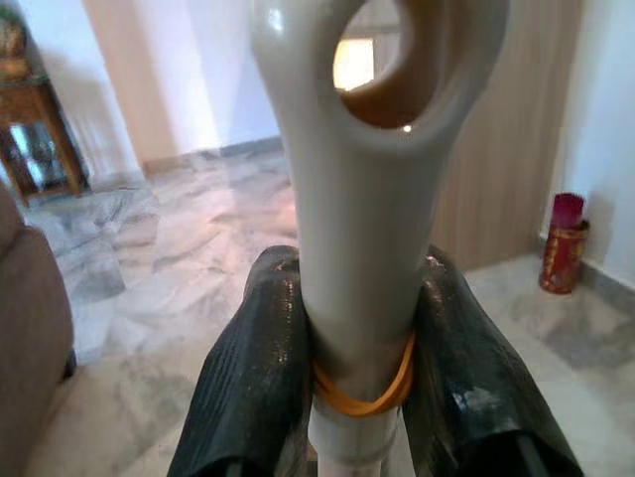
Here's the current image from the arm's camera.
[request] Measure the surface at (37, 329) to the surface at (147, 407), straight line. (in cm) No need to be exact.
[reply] 33 centimetres
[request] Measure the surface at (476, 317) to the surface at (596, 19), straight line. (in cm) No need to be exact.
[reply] 135 centimetres
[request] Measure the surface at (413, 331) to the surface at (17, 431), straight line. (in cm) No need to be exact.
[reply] 109 centimetres
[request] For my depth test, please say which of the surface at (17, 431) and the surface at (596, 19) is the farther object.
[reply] The surface at (596, 19)
